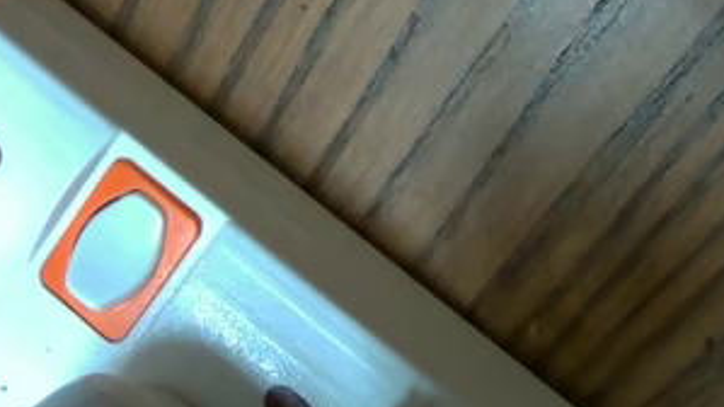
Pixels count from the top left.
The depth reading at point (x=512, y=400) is 10.6 centimetres.
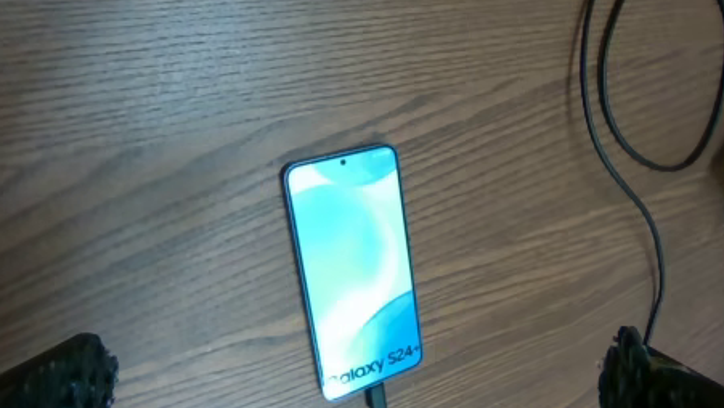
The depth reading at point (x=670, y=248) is 49.1 centimetres.
